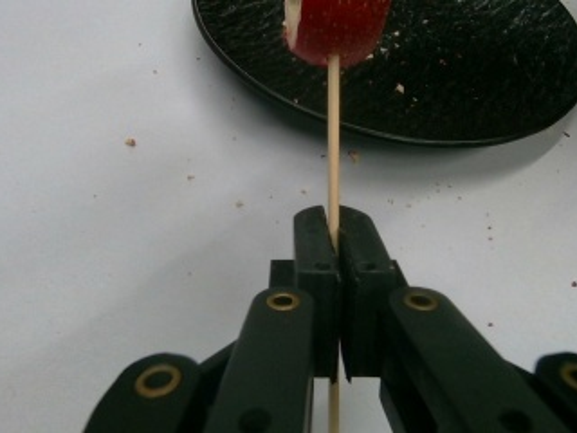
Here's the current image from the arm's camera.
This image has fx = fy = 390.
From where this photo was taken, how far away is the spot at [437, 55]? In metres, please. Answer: Estimated at 0.209 meters.
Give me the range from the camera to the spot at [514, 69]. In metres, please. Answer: Estimated at 0.201 meters.
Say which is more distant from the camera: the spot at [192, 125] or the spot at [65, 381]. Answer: I'd go with the spot at [192, 125].
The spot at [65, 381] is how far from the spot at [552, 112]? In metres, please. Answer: roughly 0.214 meters
